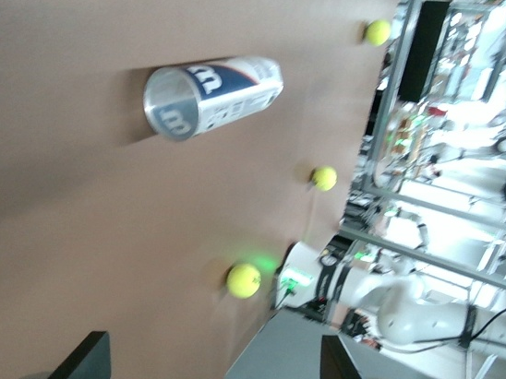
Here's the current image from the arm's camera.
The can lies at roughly 0.371 metres from the camera.
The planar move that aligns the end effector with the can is 0.041 metres to the left and 0.168 metres up.
